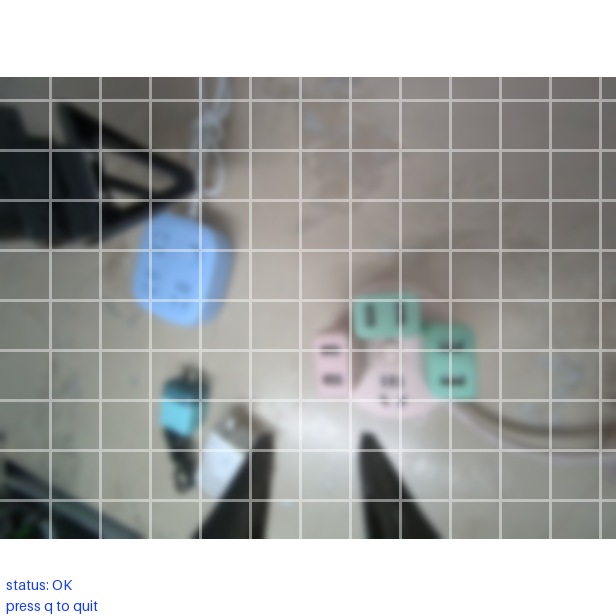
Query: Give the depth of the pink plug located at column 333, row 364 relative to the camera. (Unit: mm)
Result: 169mm
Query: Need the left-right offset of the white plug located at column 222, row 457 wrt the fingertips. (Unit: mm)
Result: 92mm to the left
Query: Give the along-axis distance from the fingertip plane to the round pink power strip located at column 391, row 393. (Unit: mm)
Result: 93mm
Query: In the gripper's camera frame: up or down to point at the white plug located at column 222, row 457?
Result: down
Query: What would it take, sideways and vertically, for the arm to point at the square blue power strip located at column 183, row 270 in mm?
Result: 135mm to the left, 2mm up
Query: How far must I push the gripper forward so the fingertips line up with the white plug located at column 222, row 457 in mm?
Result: 100mm
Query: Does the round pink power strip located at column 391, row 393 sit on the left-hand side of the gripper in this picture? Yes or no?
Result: no
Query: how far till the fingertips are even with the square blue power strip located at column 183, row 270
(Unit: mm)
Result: 184mm
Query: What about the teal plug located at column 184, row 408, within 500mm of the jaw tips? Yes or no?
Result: yes
